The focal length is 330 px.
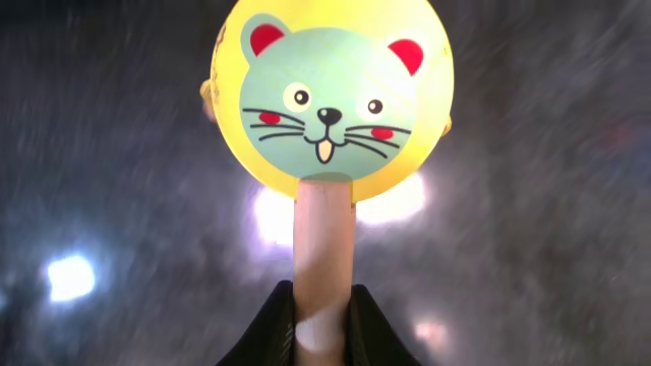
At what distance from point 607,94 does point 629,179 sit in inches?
2.50

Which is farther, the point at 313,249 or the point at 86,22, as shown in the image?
the point at 86,22

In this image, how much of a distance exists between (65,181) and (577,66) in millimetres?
332

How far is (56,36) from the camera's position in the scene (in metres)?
0.18

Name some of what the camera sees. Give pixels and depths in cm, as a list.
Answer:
- tan handle (324, 244): 7.3 cm

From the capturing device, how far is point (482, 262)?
23.9 cm

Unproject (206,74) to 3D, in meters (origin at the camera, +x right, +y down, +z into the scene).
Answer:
(-0.069, -0.066, 0.195)

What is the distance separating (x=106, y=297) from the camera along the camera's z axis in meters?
0.23

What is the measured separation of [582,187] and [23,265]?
0.38m

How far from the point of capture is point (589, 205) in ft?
0.77

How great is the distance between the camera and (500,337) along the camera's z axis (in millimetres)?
256

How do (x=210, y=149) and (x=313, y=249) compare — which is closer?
(x=313, y=249)

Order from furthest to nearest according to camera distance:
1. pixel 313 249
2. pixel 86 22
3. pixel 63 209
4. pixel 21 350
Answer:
1. pixel 21 350
2. pixel 63 209
3. pixel 86 22
4. pixel 313 249

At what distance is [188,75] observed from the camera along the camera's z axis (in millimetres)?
195

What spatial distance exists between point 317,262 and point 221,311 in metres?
0.19

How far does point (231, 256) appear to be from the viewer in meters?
0.23

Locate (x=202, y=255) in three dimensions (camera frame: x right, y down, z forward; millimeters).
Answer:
(-81, 47, 224)

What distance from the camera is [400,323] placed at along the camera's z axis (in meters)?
0.25
